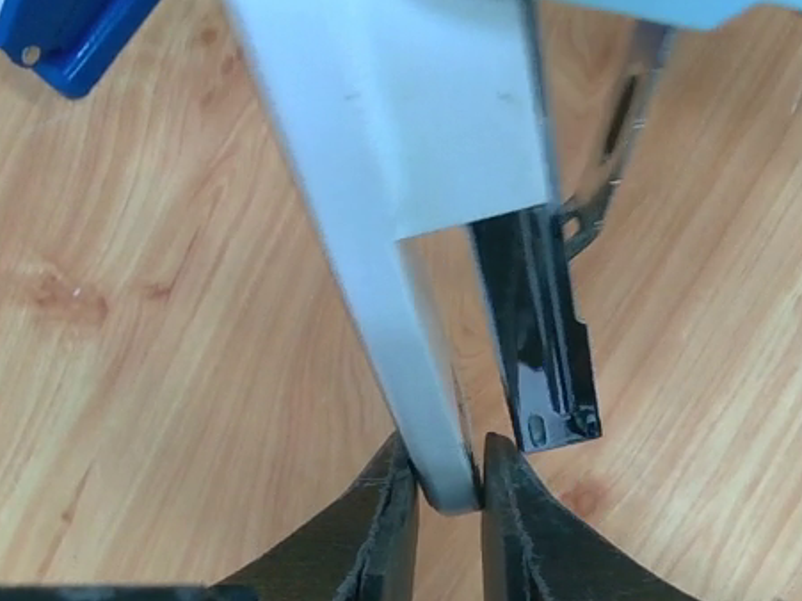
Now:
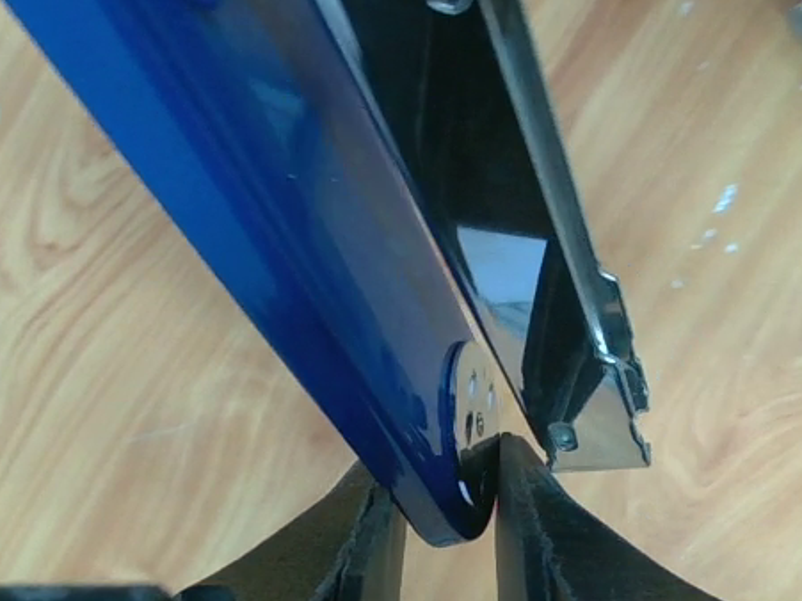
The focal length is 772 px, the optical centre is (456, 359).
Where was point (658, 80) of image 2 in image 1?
out of view
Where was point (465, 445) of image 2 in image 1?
moved
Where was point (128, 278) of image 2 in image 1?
out of view
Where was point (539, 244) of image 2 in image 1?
moved
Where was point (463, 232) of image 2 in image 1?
moved
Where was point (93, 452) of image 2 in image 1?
out of view
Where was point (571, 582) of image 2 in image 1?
on the gripper
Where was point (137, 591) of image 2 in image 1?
on the gripper
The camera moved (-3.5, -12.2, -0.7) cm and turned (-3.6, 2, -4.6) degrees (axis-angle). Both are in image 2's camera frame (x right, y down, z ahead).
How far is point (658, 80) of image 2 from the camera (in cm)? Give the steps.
Match in image 1: out of view, so can't triangulate
Depth by eye ≈ 21.4 cm
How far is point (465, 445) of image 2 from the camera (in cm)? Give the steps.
Match in image 1: it moved, so can't triangulate
Depth by eye ≈ 12.5 cm
